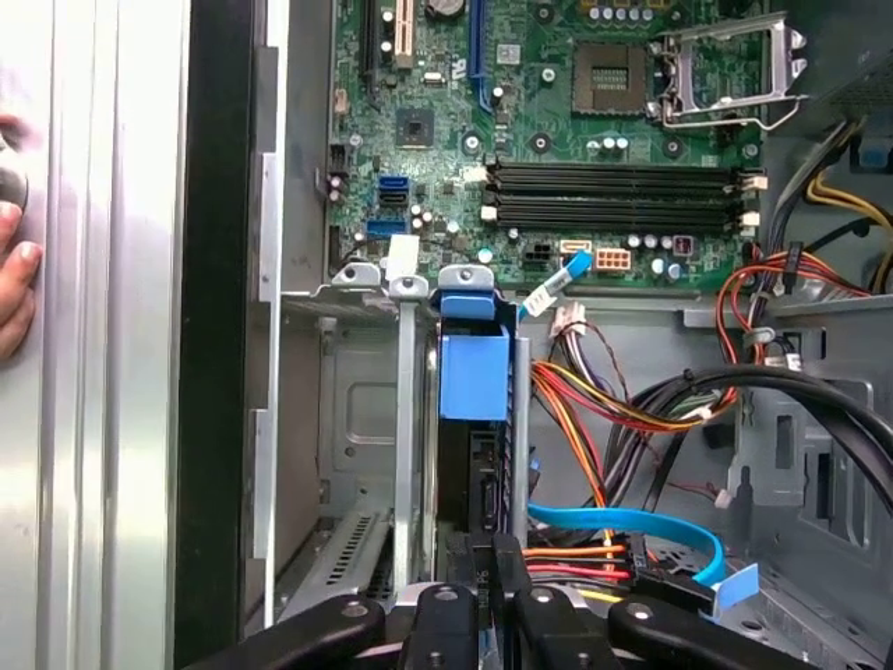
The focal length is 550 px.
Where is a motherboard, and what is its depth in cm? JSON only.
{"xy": [497, 136], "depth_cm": 31.2}
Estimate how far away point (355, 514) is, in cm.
31.1
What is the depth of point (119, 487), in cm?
33.3
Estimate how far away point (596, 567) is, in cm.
16.9
